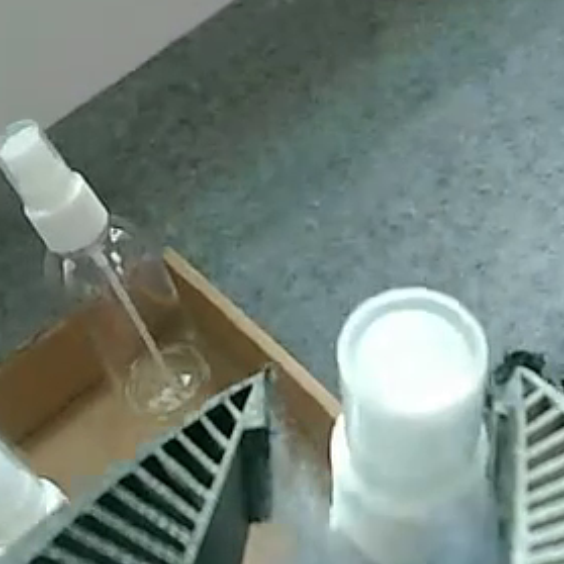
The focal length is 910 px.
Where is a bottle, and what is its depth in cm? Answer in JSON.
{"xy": [110, 269], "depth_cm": 32.2}
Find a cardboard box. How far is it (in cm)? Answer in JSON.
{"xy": [47, 397], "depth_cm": 38.3}
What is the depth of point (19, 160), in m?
0.285
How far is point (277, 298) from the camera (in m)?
0.408
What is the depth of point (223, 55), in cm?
53.0
